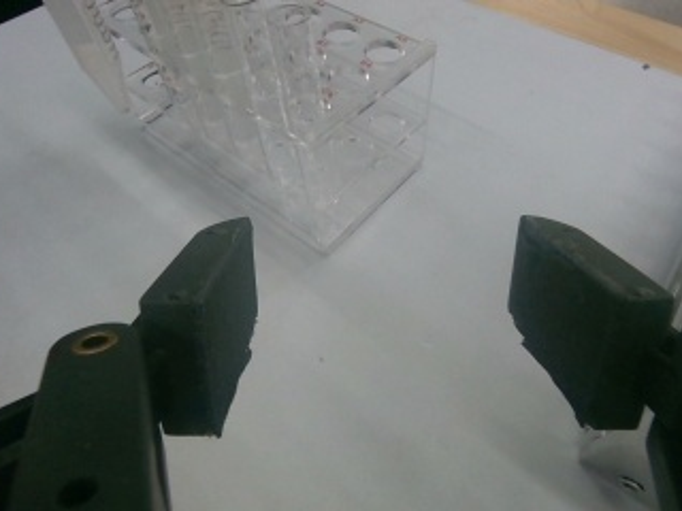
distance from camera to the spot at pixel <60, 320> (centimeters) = 21.2
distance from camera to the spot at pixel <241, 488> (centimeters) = 17.0
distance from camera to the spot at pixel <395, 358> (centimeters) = 19.5
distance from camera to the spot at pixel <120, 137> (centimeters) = 28.1
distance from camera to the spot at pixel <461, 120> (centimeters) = 27.6
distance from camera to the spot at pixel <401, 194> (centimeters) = 24.6
